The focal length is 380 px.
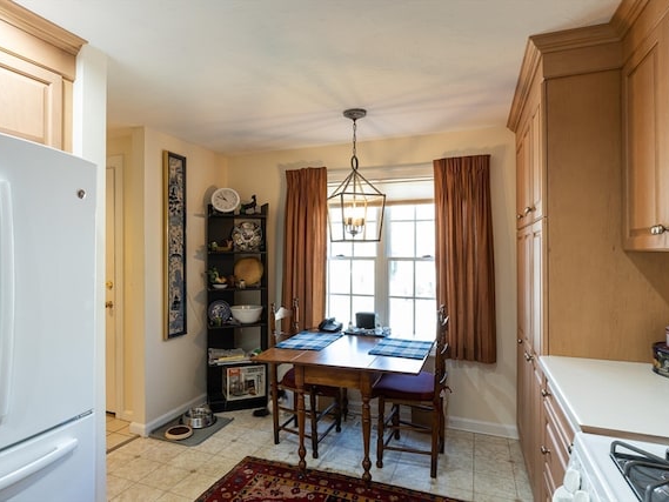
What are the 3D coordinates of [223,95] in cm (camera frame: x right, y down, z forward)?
(-71, -100, 246)

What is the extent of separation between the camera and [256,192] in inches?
152

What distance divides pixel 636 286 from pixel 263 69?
84.6 inches

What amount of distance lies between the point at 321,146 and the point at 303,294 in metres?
1.41

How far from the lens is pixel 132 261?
10.5 feet

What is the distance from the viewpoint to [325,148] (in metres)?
3.59

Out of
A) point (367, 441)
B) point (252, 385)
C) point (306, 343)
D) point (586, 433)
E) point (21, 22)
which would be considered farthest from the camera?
point (252, 385)

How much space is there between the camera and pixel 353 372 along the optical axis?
236 cm

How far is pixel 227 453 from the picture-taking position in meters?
2.77

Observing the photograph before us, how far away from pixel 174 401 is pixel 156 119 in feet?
7.77

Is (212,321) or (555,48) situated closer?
(555,48)

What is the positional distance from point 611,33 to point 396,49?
0.95 metres

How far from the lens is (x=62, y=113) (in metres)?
1.83

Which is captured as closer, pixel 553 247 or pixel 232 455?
pixel 553 247

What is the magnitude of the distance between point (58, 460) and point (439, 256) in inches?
104

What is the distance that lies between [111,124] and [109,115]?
0.66 ft

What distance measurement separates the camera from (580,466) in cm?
110

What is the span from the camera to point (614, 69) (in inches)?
65.6

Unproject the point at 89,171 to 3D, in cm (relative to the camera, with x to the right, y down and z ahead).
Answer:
(-101, -33, 160)

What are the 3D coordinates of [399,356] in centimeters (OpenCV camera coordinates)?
(43, 70, 248)

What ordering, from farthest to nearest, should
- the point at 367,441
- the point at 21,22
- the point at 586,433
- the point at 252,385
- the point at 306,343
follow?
the point at 252,385
the point at 306,343
the point at 367,441
the point at 21,22
the point at 586,433

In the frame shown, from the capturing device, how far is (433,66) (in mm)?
2045

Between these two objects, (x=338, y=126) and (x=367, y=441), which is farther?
(x=338, y=126)
